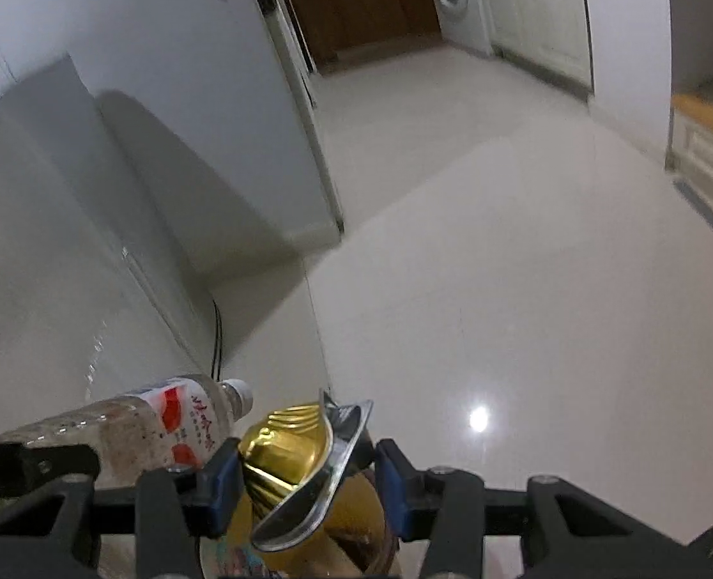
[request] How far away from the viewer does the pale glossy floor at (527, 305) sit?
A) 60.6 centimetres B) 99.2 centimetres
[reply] B
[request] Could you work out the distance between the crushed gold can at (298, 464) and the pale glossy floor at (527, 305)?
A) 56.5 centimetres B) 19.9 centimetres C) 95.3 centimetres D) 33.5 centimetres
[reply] C
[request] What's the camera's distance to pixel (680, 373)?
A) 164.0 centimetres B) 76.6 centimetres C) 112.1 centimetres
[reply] B
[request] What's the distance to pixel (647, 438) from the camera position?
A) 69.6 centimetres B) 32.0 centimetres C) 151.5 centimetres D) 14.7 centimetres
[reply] A
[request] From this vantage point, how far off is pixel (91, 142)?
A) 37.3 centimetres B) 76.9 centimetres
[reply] B
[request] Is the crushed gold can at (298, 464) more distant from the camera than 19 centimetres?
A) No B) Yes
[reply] A
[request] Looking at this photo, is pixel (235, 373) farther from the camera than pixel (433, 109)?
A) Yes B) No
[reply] B
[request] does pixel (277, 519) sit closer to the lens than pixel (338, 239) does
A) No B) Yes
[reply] B
